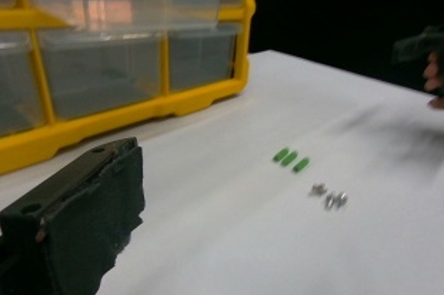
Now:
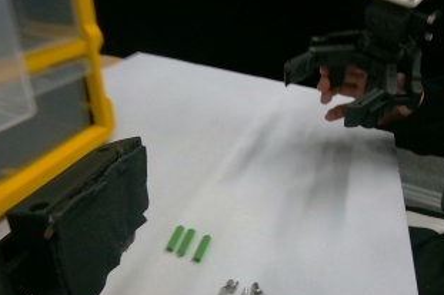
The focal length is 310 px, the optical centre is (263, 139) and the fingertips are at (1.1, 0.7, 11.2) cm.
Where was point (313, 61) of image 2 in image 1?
[423, 44]
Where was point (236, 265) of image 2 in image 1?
[327, 181]
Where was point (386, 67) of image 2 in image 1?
out of view
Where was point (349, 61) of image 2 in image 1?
out of view
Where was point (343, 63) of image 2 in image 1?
out of view
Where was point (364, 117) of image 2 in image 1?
out of view
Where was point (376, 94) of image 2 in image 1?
out of view
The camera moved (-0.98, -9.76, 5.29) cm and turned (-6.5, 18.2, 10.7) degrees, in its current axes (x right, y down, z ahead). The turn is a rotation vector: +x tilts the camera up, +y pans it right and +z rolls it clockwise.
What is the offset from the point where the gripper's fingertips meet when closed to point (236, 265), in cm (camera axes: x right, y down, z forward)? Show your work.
Same point in image 1: (327, 181)
Lens distortion: small
With the camera's turn undone = (327, 181) rotated by (6.5, -18.2, -10.7) degrees = (231, 142)
Disparity in y = 142 - 265 = -123 px
Pixels from centre = 142 - 139 = 3 px
Depth = (focal length * move down - pixels from centre * move ahead) / disparity = (310 * (-9.76) - 3 * 5.29) / (-123) = (-3025.6 - 15.87) / (-123) = -3041.47 / (-123) = 24.7 cm
Right of the camera = (x - centre x) * depth / focal length = (236 - 263) * 24.7 / 310 = -2.2 cm
Down from the camera = (y - centre y) * depth / focal length = (265 - 139) * 24.7 / 310 = 10.0 cm
From the fingertips = (right, down, depth) - fingertips = (-2.2, 10.0, 24.7) - (1.1, 0.7, 11.2) = (-3.3, 9.3, 13.5) cm
Between the fingers? no
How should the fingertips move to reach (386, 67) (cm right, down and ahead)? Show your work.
Same point in image 1: out of view, so can't triangulate
Depth by eye: about 29.5 cm
Right of the camera = (x - centre x) * depth / focal length = (386 - 263) * 29.5 / 310 = 11.7 cm
Down from the camera = (y - centre y) * depth / focal length = (67 - 139) * 29.5 / 310 = -6.9 cm
From the fingertips = (right, down, depth) - fingertips = (11.7, -6.9, 29.5) - (1.1, 0.7, 11.2) = (10.6, -7.6, 18.3) cm
Between the fingers? no
